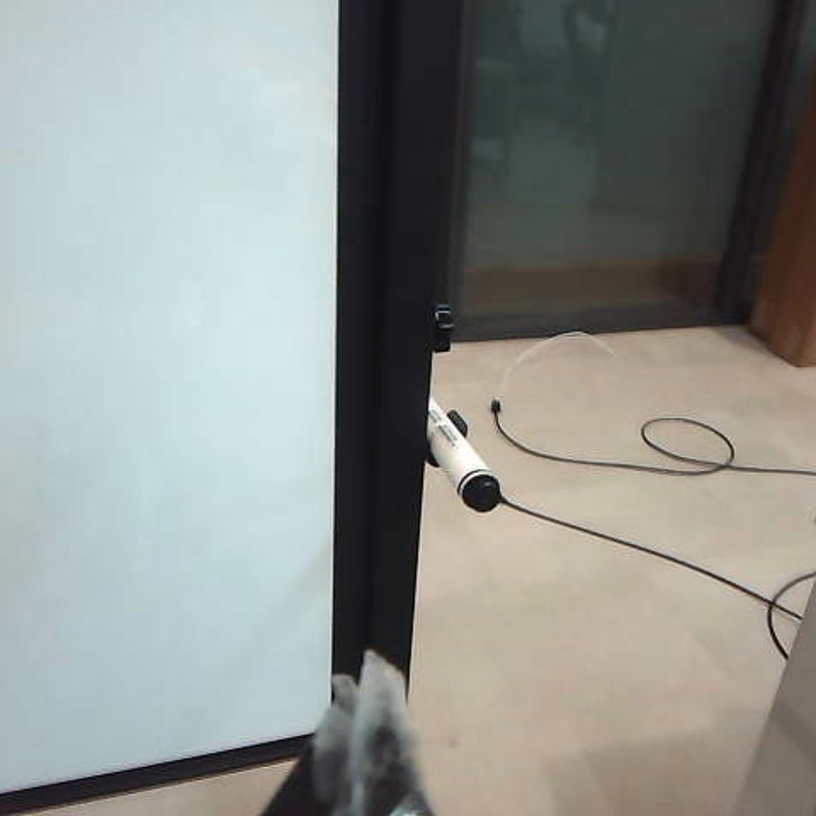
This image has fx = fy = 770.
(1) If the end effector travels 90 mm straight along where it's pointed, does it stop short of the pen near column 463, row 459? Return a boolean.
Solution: True
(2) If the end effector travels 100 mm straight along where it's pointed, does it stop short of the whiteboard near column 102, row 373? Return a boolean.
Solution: True
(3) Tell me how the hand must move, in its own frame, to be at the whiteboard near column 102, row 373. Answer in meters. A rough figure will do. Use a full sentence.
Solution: In the end effector's own frame, reaching the whiteboard near column 102, row 373 takes a move of 0.11 m to the left, 0.05 m down and 0.18 m forward.
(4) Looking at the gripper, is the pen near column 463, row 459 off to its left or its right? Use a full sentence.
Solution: To bring the tool in line with the pen near column 463, row 459, nudge it right.
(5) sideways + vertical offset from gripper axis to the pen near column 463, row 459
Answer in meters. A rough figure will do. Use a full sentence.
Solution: To line the gripper up with the pen near column 463, row 459 in its own frame, it should move 0.02 m to the right and 0.09 m down.
